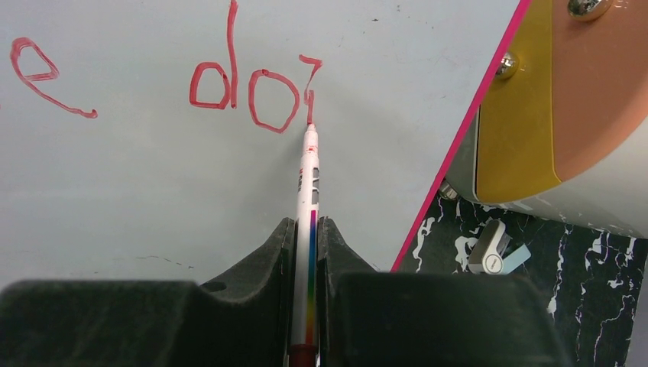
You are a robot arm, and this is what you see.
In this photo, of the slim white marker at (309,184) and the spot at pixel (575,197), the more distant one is the spot at pixel (575,197).
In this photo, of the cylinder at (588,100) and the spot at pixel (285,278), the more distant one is the cylinder at (588,100).
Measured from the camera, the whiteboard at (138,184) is 0.204 metres away.
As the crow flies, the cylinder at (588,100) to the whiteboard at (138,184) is 0.283 metres.
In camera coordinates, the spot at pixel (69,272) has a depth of 0.242 metres.
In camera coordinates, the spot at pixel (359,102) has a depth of 0.191 metres.
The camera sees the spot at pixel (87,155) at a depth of 0.186 metres.
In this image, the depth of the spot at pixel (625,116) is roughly 0.180 metres.
